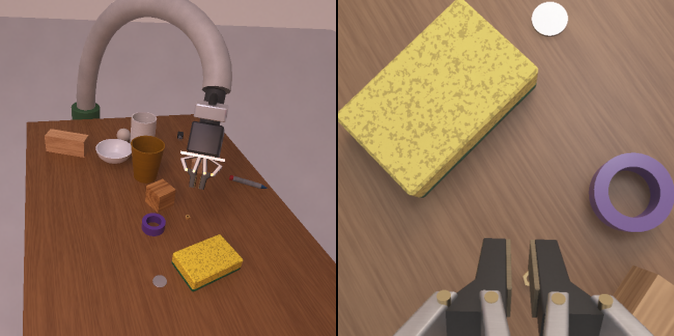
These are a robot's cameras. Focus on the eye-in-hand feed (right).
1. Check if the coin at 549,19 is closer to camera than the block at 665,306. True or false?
False.
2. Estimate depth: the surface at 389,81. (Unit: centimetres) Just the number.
24.9
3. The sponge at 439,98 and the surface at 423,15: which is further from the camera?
surface at 423,15
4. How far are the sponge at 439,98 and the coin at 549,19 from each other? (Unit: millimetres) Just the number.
102
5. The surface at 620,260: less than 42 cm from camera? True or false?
True.
